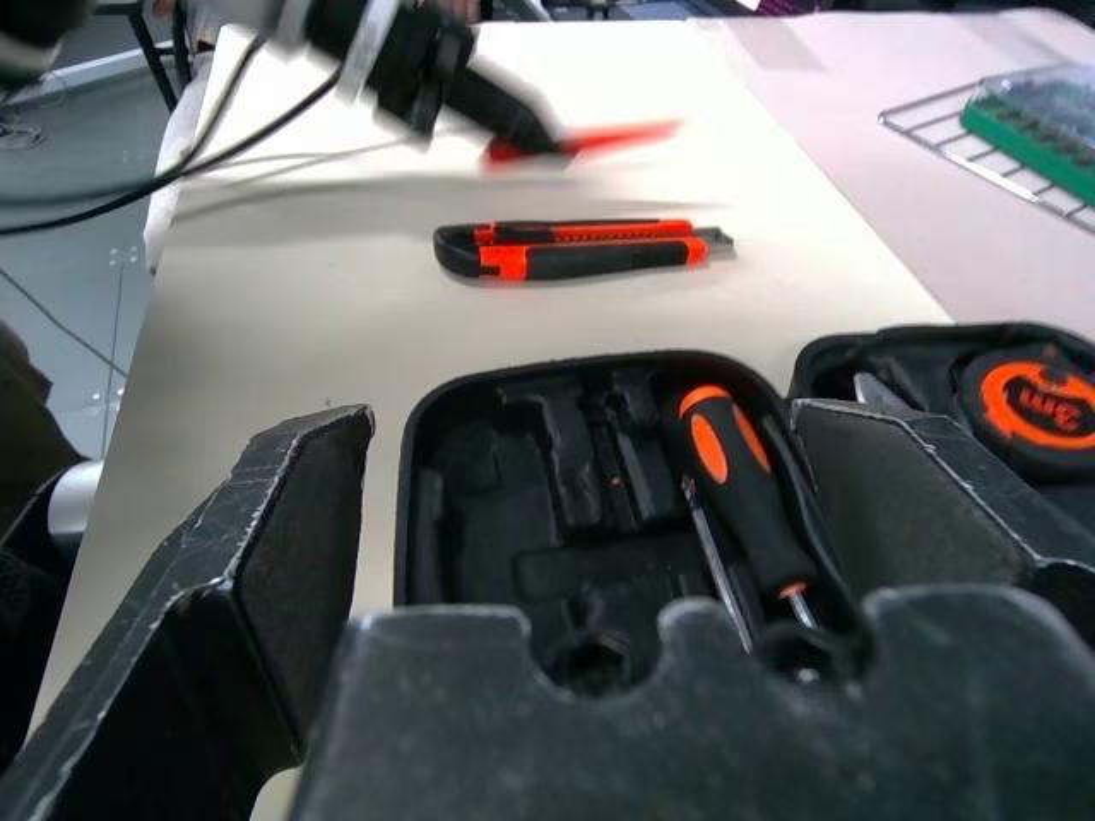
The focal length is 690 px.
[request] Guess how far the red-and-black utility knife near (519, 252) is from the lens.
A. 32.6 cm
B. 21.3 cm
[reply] A.
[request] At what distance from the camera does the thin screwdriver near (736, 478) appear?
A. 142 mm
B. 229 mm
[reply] B.
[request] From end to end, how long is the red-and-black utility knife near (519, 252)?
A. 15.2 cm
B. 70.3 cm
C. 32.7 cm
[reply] A.
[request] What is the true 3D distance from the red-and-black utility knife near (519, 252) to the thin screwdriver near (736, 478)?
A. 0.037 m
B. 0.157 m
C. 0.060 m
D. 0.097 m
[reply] B.
